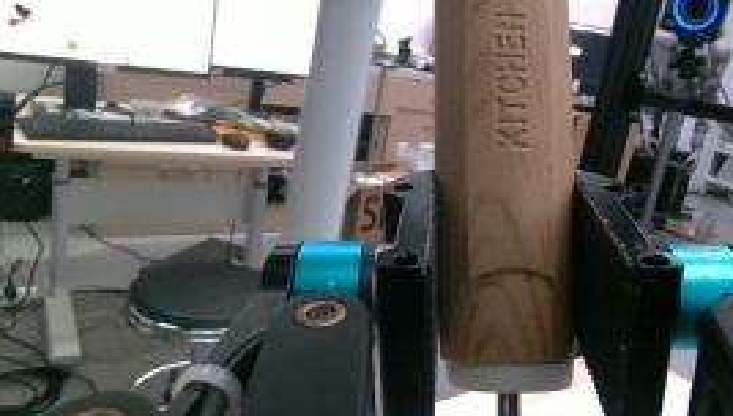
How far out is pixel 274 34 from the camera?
2.027 m

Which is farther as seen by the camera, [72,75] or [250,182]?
[250,182]

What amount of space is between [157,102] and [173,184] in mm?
278

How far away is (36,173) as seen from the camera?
9.042 ft

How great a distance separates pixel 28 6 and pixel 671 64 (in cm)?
160.5

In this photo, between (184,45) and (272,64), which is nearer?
(184,45)

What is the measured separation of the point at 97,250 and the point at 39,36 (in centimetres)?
116.1

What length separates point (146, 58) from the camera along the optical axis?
1.776m

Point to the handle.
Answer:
[501, 143]

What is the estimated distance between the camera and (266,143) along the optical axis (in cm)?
183.8

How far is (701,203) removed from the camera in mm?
5446

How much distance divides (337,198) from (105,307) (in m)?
2.001

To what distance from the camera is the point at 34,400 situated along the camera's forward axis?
1629 mm

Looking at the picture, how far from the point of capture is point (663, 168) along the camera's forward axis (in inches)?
161.23

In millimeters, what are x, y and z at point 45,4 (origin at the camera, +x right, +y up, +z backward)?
(-799, 514, -1598)

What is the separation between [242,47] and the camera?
1985 mm

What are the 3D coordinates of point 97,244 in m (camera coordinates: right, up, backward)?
(-1.104, -0.152, -2.636)

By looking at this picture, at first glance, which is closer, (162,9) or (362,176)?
(162,9)
